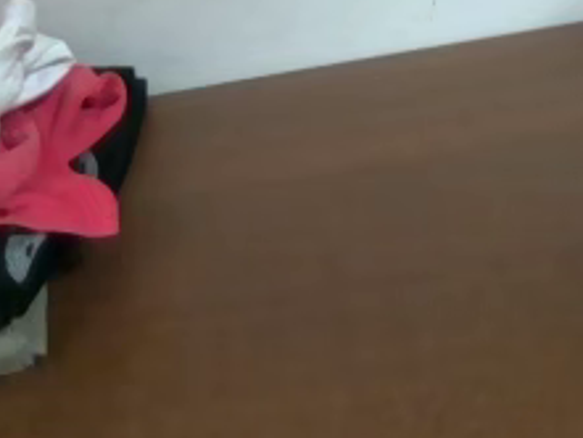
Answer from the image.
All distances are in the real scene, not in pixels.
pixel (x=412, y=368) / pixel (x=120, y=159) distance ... 23 cm
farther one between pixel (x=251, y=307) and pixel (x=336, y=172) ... pixel (x=336, y=172)
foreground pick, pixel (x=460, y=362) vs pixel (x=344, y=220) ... pixel (x=460, y=362)
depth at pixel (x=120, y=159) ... 50 cm
